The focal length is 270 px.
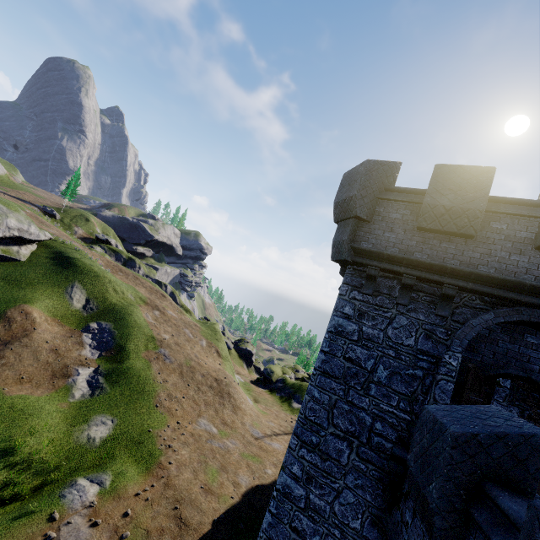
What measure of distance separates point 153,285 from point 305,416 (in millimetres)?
45062

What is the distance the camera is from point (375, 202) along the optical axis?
8.37 meters

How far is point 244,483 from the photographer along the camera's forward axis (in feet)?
58.4

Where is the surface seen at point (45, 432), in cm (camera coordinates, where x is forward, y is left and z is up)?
(1709, 1418, -1028)

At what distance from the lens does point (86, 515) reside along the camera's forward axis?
1286 cm

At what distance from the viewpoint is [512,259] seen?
6613 mm

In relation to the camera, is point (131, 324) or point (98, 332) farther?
point (131, 324)

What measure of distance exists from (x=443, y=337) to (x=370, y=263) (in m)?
2.71

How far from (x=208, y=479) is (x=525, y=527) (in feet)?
62.7

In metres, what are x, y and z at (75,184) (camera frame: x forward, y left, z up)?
(57.53, 41.44, 18.25)

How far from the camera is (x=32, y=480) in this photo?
1466cm

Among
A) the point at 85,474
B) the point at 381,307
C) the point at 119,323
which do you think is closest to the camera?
the point at 381,307

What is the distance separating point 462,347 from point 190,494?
16.7 metres

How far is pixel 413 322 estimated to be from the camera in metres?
7.61

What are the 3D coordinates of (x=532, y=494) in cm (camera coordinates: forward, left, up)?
(395, -384, -329)

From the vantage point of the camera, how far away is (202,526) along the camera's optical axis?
1379cm

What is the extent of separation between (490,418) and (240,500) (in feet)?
56.2

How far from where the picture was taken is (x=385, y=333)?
25.7 feet

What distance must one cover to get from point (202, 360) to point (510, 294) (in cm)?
3134

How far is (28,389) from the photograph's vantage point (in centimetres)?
1998

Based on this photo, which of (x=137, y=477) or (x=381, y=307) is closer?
(x=381, y=307)

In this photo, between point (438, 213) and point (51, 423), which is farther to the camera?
point (51, 423)

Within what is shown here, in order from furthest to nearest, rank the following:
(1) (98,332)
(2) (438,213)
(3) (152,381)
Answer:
(1) (98,332), (3) (152,381), (2) (438,213)
